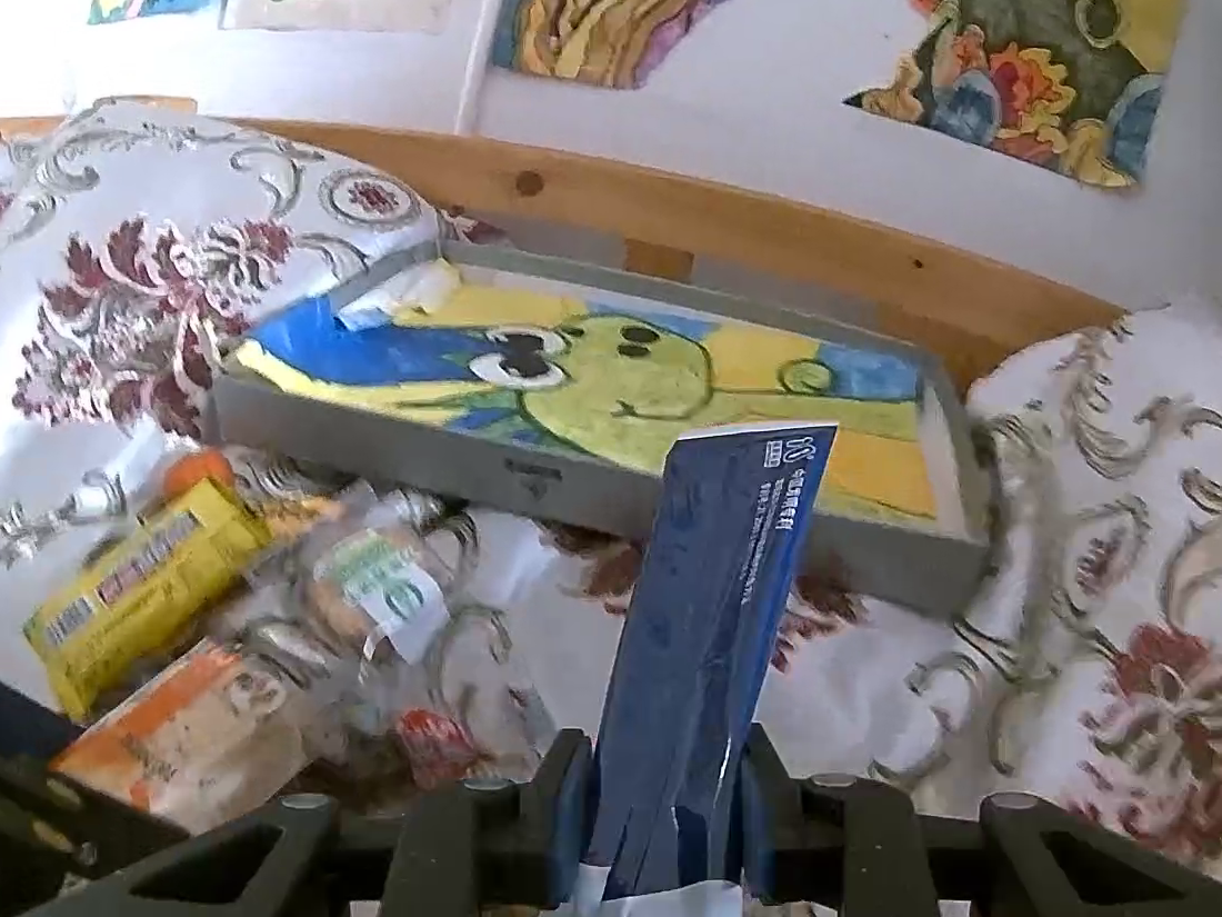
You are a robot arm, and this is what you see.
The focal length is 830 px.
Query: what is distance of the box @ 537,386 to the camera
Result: 44.9 cm
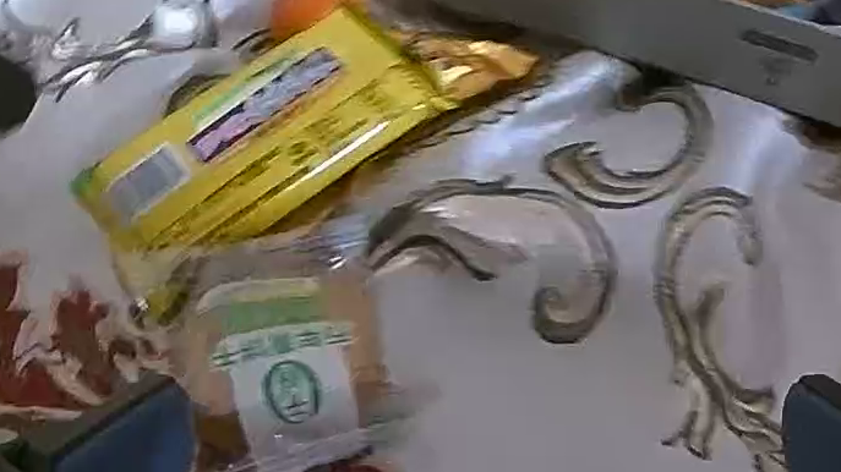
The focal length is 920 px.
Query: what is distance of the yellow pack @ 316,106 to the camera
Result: 26.5 cm
